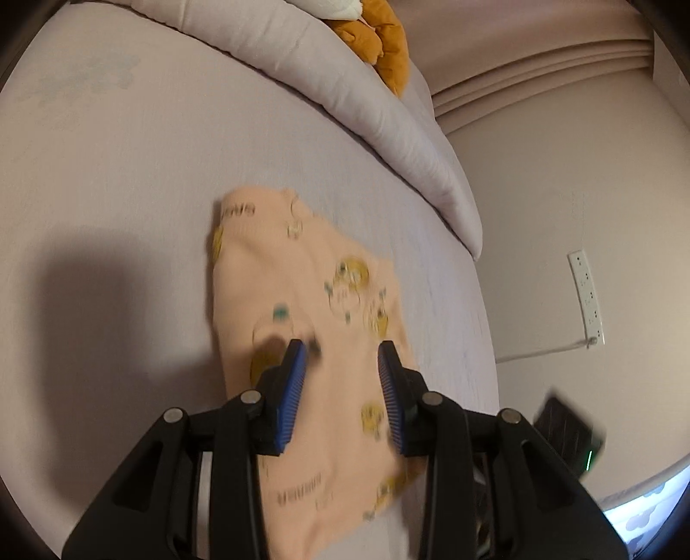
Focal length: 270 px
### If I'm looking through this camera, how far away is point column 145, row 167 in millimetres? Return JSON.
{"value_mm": 94}

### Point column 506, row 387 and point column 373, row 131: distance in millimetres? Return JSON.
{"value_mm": 954}

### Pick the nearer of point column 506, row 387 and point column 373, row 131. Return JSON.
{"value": "point column 373, row 131"}

